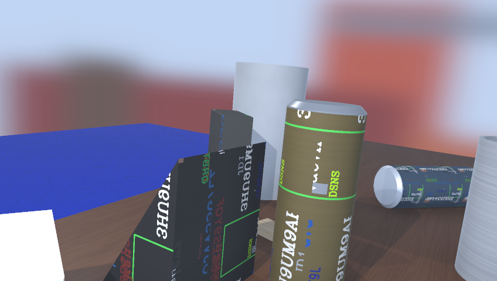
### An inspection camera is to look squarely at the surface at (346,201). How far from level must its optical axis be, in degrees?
0 degrees

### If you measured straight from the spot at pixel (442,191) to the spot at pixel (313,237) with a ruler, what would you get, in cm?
29.7 cm

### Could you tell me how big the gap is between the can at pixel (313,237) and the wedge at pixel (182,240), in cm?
1.3 cm

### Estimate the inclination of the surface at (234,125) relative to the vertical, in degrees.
0 degrees

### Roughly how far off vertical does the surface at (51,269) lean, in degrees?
90 degrees

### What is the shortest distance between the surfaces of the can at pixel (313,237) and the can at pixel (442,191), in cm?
19.6 cm

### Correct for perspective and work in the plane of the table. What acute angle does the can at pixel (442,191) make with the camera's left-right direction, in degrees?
17 degrees

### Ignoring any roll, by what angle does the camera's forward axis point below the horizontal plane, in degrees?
10 degrees

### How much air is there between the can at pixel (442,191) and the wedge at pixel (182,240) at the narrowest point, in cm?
23.9 cm

